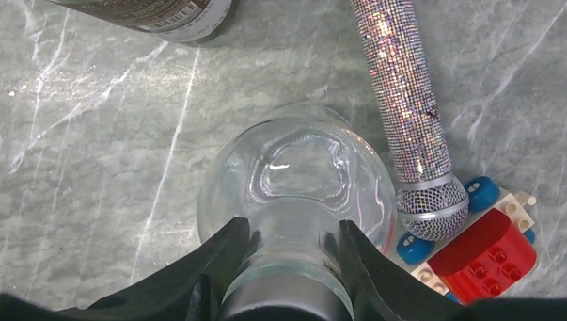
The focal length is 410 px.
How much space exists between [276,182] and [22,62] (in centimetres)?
26.0

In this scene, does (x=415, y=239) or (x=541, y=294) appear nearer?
(x=415, y=239)

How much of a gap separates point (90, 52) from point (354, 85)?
0.197m

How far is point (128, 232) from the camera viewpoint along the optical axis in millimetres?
334

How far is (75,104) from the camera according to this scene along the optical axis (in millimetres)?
318

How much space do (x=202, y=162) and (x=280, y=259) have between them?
23.8 centimetres

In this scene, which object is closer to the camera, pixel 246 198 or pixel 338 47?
pixel 246 198

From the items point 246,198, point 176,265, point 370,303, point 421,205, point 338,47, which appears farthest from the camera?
point 338,47

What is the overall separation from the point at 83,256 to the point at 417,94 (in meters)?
0.289

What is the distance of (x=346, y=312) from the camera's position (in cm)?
8.7

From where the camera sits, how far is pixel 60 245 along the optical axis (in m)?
0.338

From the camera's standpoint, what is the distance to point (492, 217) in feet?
0.913

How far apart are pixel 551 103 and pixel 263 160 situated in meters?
0.259

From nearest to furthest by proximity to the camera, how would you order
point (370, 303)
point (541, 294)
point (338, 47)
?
point (370, 303) < point (338, 47) < point (541, 294)

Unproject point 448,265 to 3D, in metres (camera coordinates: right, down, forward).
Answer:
(0.115, 0.073, 0.273)

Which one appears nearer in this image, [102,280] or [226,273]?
[226,273]

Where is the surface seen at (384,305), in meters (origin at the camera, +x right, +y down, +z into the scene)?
(0.018, 0.025, 0.070)

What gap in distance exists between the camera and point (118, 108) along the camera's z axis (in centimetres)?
31.7

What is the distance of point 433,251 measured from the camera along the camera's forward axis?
300mm

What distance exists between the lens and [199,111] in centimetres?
31.5

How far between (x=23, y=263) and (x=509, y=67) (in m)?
0.416

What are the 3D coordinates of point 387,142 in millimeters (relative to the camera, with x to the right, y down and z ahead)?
(81, -14, 312)

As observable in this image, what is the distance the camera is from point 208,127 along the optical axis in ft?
1.038
